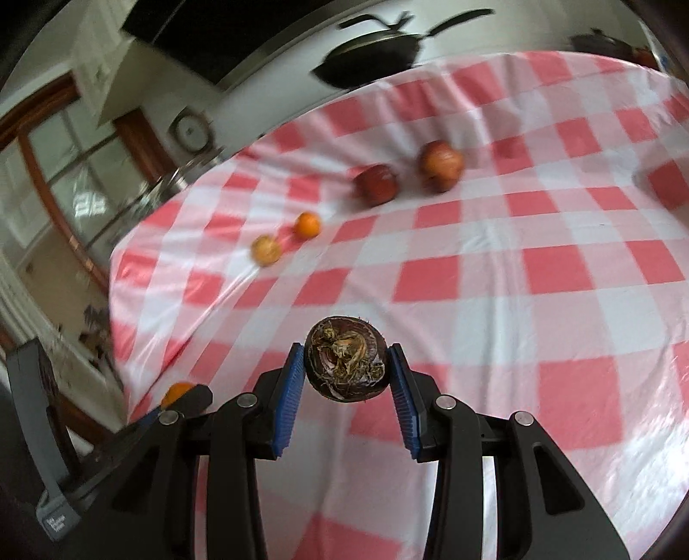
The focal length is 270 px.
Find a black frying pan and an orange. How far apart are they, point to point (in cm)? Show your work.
Black frying pan: at (379, 63), depth: about 43.9 cm
Orange: at (307, 226), depth: about 36.9 cm
Difference across the image: about 44.0 cm
Depth difference = 43.9 - 36.9 = 7.0 cm
Distance = sqrt(difference across the image^2 + depth difference^2) = sqrt(44.0^2 + 7.0^2) = 44.6 cm
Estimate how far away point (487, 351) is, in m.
0.15
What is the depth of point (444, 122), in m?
0.29
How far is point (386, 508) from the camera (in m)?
0.10
